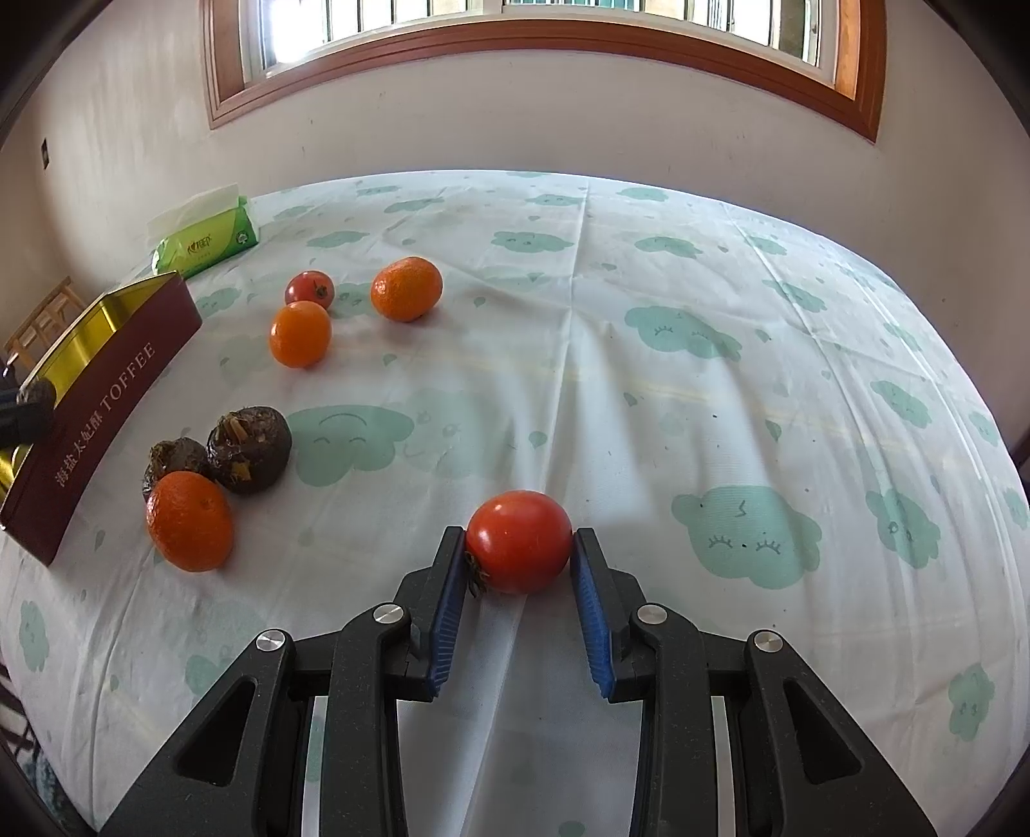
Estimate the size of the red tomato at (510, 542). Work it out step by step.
Real span ≈ 3.0 cm
Edges: (465, 542), (571, 542)
Span in pixels = 571 - 465 = 106 px
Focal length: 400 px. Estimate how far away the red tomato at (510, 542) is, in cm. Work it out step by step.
Distance = focal length · real span / span in pixels = 400 · 3.0 / 106 = 11.3 cm
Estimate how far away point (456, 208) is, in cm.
35.0
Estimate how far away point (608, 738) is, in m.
0.088
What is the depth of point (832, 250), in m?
0.369
